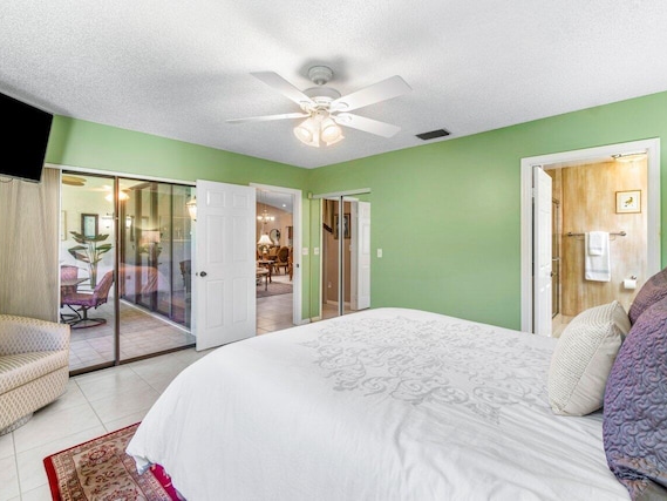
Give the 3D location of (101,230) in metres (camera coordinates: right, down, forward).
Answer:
(-2.45, -0.21, 3.47)

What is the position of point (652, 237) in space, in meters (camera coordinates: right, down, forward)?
(2.41, -0.10, 2.58)

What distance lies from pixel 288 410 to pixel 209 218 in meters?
3.16

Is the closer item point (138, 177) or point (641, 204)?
point (138, 177)

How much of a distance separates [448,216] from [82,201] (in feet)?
12.6

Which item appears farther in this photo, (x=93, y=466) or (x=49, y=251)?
(x=49, y=251)

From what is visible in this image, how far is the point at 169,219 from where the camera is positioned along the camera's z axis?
4.02m

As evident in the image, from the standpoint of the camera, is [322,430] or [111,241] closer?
[322,430]

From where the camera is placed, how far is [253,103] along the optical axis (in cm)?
271

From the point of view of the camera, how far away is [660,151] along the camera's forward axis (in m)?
2.54

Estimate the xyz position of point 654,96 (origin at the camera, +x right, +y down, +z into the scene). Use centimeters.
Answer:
(243, -116, 257)

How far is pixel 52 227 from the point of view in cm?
303

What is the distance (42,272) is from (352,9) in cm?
335

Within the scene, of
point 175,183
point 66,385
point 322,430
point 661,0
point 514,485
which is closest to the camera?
point 514,485

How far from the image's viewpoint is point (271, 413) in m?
1.22

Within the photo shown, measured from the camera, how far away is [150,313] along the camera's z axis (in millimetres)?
4065

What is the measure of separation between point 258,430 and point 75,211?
3287 mm

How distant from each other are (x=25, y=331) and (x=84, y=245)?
3.68ft

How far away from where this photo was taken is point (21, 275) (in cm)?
288

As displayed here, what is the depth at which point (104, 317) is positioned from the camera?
3624mm

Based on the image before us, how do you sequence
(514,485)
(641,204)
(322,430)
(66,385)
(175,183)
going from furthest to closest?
(641,204)
(175,183)
(66,385)
(322,430)
(514,485)

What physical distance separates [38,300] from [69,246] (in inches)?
23.6

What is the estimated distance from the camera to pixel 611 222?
476cm
